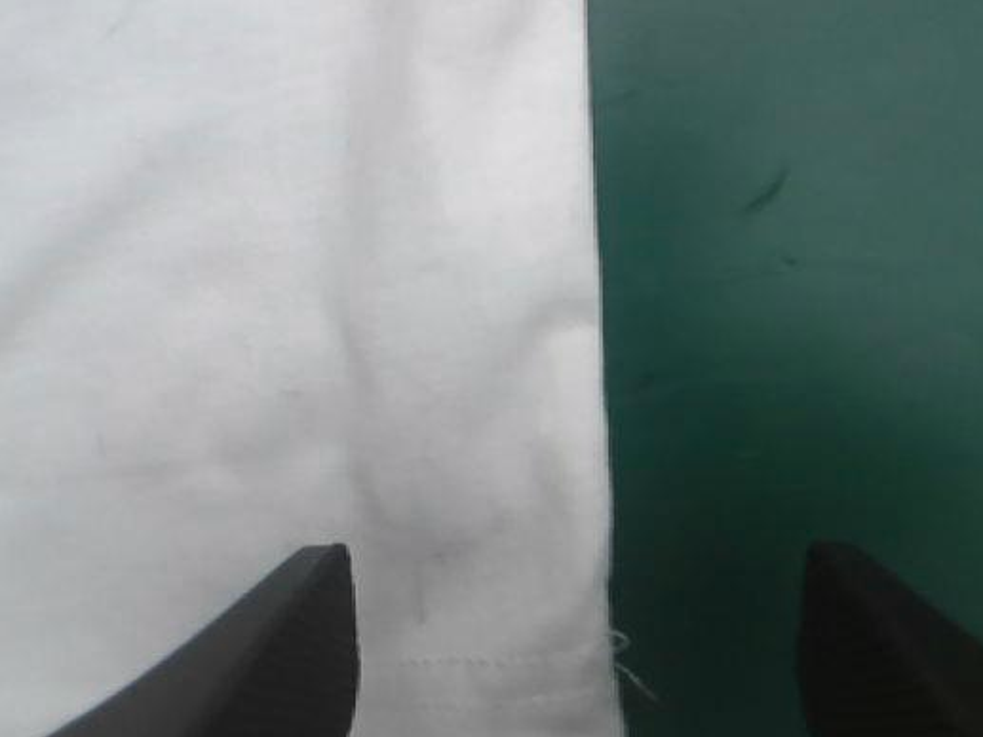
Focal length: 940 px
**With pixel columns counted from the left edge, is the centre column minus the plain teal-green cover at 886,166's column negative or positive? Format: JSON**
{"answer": "negative"}

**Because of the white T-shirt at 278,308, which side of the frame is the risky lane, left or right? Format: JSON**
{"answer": "left"}

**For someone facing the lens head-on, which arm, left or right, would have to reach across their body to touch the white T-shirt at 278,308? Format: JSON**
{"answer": "left"}

